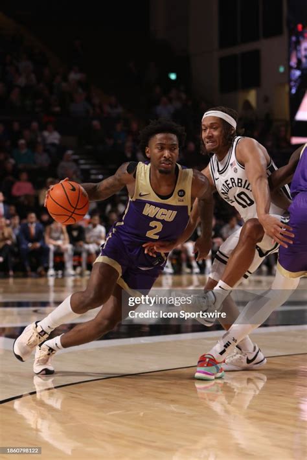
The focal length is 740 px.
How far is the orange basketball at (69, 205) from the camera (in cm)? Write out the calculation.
Endpoints: (66, 178), (66, 225)
Actual span: about 29.0 cm
Span in pixels = 225 - 178 = 47 px
Distance = focal length * actual span / span in pixels = 740 * 29.0 / 47 = 456.6 cm
